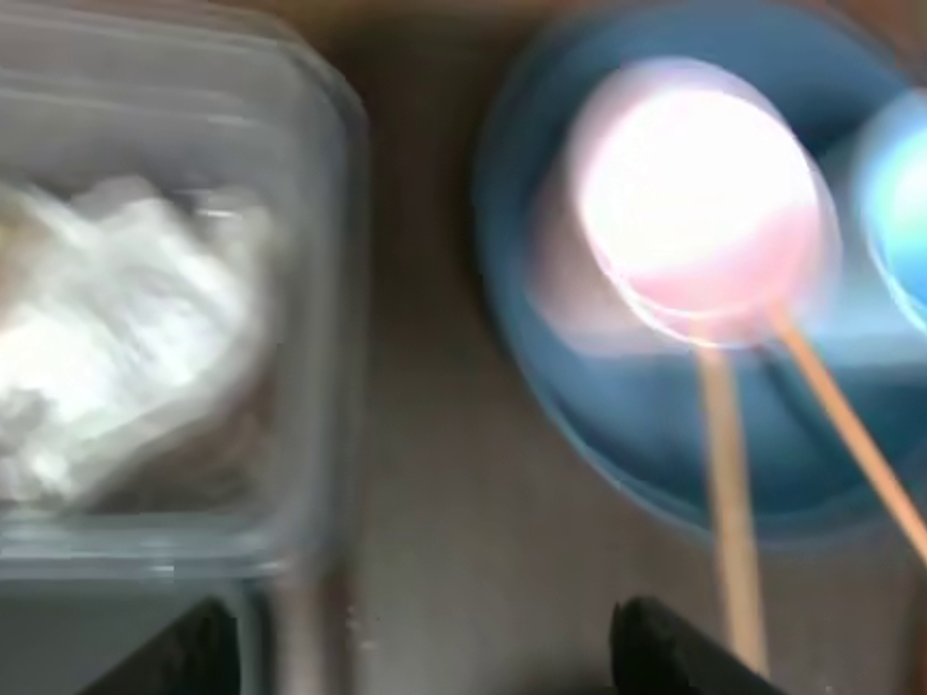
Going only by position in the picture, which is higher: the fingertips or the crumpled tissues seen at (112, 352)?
the crumpled tissues seen at (112, 352)

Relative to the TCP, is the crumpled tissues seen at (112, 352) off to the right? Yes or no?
no

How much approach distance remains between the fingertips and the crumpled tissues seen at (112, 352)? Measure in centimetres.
13.4 centimetres

